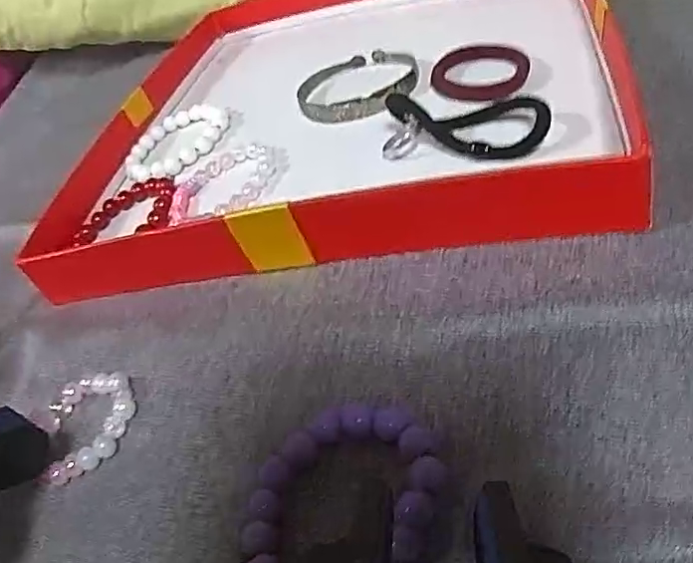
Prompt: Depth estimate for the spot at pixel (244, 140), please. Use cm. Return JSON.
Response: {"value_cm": 31.0}

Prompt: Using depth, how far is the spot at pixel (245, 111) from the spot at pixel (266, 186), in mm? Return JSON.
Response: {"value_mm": 90}

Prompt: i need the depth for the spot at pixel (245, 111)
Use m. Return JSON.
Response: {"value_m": 0.336}

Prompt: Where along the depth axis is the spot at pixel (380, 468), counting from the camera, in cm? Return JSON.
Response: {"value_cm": 15.5}

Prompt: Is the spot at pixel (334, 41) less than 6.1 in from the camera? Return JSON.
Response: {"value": false}

